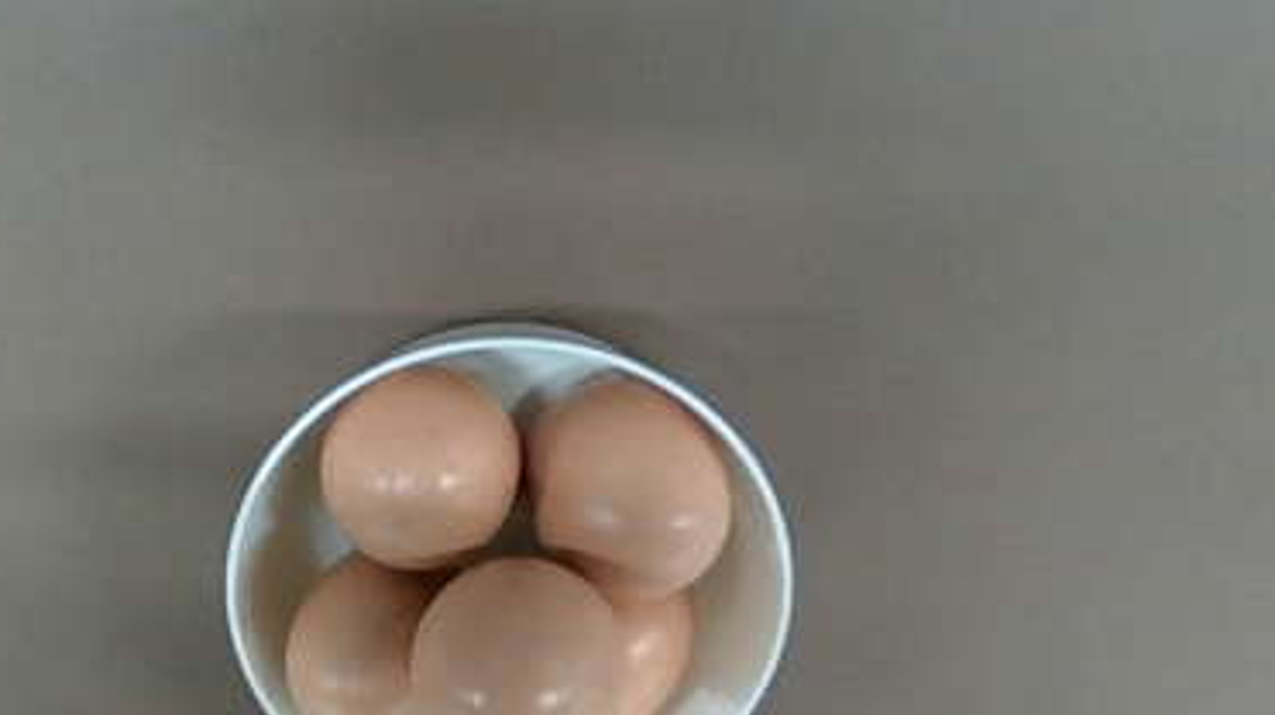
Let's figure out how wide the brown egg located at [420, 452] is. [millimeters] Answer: 39 mm
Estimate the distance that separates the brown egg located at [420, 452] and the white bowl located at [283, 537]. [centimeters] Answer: 4.8 cm
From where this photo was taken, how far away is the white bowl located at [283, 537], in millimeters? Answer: 289 mm
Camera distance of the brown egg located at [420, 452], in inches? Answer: 10.1 in
